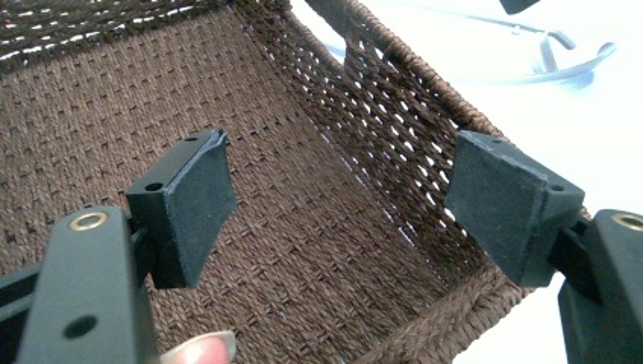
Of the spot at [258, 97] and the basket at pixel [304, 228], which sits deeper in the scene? The spot at [258, 97]
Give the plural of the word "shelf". Shelves
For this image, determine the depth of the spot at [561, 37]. 38.5 cm
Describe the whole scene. The dark jaws of a gripper are held over a brown woven basket that fills most of the view. A rounded pinkish-red thing with a pale edge is partly visible at the bottom. Beyond the basket is a bright white area with a blurry, pale curved object in it.
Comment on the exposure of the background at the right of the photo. Very bright and washed out.
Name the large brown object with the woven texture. It is a woven basket.
